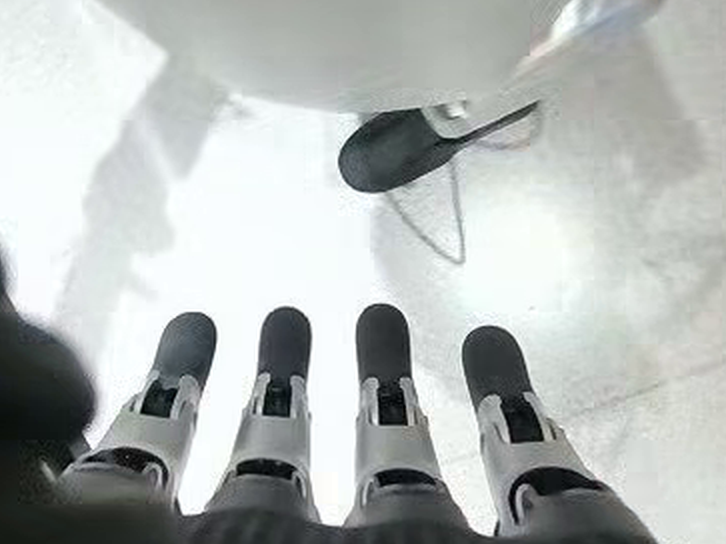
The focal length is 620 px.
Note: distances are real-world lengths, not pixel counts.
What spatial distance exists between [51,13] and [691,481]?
0.81 metres

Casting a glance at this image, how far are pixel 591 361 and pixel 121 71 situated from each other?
57.5 cm

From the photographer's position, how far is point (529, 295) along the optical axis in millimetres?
664

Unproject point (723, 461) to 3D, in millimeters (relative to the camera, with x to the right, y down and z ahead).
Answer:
(345, 186, 657)

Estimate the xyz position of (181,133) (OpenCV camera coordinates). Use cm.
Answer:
(-19.6, -14.9, 66.8)

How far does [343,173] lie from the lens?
0.66 m

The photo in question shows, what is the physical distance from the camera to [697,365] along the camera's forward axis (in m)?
0.66

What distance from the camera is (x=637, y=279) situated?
0.67 metres

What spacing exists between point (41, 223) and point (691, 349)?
68.2cm

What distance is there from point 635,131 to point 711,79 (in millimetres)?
84

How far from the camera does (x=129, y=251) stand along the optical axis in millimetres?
657

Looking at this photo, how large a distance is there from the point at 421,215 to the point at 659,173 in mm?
232

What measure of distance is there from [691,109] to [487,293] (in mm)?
263

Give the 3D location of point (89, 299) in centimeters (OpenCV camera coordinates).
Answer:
(-29.7, 2.9, 65.3)

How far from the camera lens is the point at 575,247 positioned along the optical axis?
0.67 metres

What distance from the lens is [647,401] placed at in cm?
66.0

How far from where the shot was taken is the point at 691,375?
2.173 feet

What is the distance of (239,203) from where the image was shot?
66.3cm
